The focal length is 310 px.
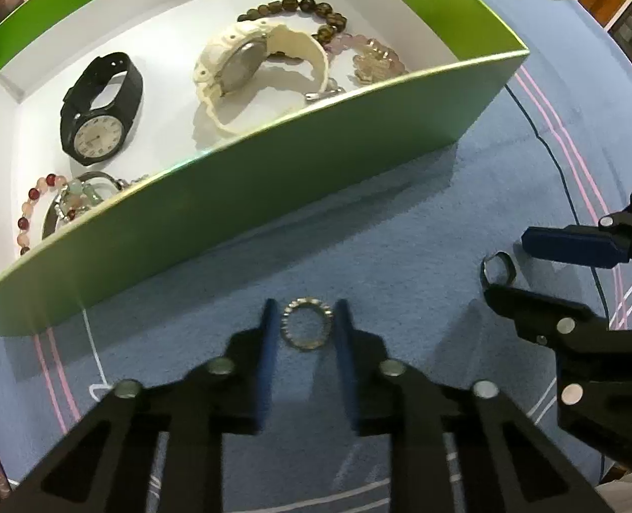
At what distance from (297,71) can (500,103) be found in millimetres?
131

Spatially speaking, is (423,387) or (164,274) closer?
(423,387)

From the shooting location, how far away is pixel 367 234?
0.459 ft

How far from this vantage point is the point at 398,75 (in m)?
0.149

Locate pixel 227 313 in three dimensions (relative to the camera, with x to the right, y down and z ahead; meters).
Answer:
(-0.039, 0.025, 0.132)

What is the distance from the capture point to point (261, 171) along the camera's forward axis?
0.088 m

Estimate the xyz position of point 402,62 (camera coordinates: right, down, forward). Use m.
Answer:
(0.052, -0.111, 0.150)

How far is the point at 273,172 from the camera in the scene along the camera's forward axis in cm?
9.2

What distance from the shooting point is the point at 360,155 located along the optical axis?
11.2 cm

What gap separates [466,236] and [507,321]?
5.0 cm

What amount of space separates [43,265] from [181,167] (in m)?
0.057

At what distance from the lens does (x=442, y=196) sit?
0.474 ft

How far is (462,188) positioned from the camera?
5.75 inches

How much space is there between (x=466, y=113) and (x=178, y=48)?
0.175 m

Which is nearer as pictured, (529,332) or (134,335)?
(529,332)

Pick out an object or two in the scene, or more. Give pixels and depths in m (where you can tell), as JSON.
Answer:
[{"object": "black watch", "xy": [100, 111], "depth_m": 0.112}, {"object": "studded silver ring", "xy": [306, 323]}, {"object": "cream watch", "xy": [249, 60], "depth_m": 0.127}, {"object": "green box", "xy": [253, 182], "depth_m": 0.092}]

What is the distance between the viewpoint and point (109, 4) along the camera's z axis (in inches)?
5.07
